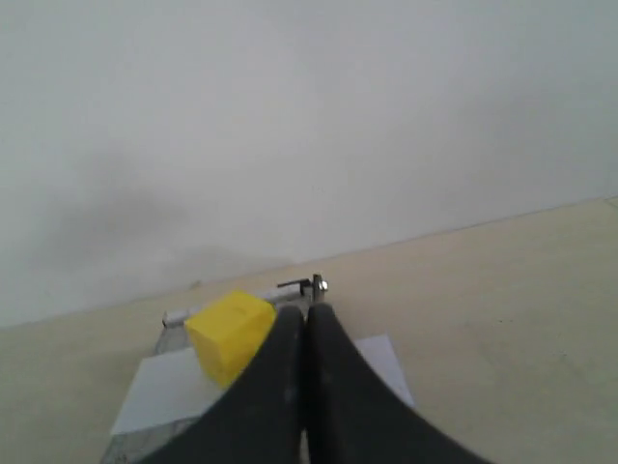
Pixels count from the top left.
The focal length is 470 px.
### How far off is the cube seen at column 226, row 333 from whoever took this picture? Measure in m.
0.396

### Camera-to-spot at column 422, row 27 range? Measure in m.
0.560

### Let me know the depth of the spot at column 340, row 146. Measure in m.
0.623

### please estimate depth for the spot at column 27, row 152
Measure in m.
0.624

